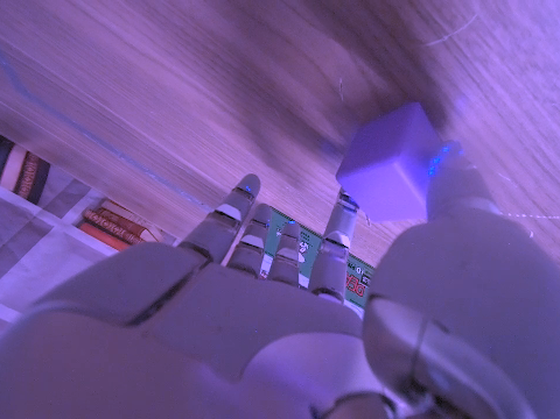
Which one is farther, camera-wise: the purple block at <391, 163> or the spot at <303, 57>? The spot at <303, 57> is further.
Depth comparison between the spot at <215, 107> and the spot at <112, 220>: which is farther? the spot at <112, 220>
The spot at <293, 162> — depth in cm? The camera is 21.5 cm from the spot at <293, 162>.
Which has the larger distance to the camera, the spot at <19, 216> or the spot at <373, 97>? Farther: the spot at <19, 216>
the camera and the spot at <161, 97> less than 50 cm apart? yes
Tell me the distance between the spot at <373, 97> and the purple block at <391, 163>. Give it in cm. Looks like 5.2 cm.
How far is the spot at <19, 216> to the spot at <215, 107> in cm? It's about 54.9 cm.
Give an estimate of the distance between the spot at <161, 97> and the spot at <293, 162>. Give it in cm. I'd say 12.0 cm.
